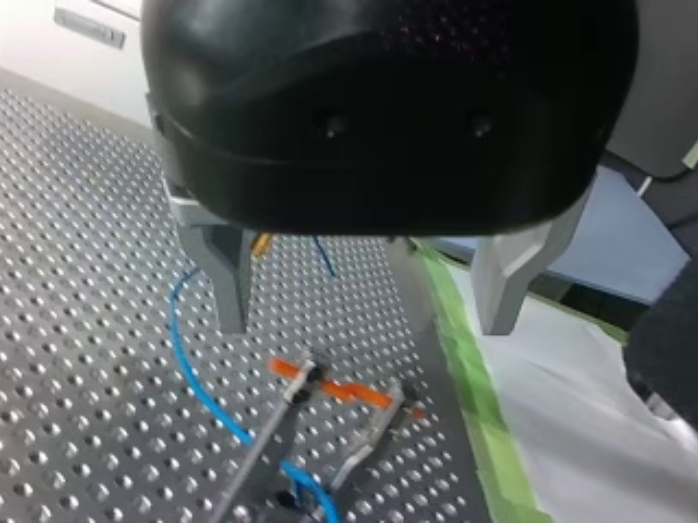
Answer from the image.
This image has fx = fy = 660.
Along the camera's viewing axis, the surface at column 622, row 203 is 121.5 centimeters out.
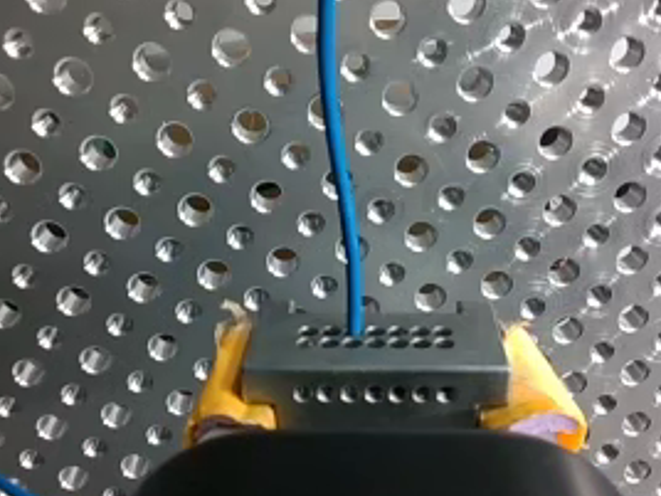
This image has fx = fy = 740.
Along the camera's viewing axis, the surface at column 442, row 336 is 11.7 centimeters out.
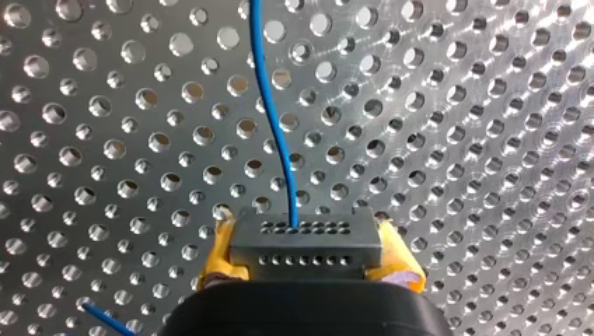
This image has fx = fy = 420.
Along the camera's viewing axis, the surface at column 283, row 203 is 21.3 centimeters out.
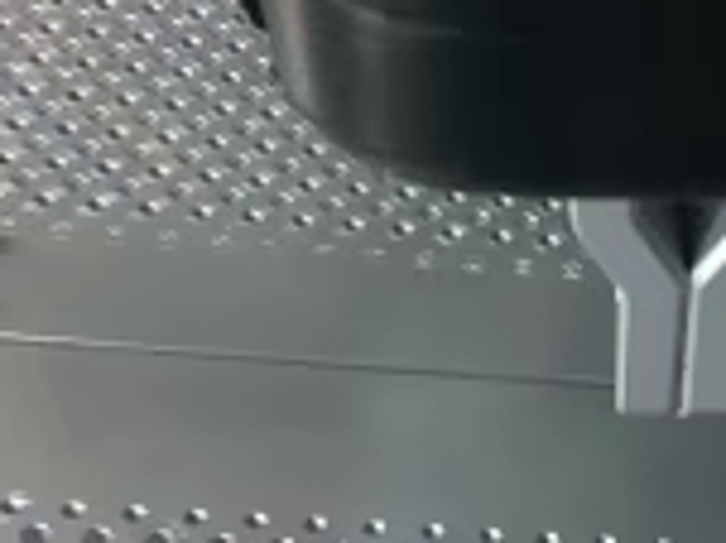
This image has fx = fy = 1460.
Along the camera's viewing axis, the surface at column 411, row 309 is 56.6 centimeters out.
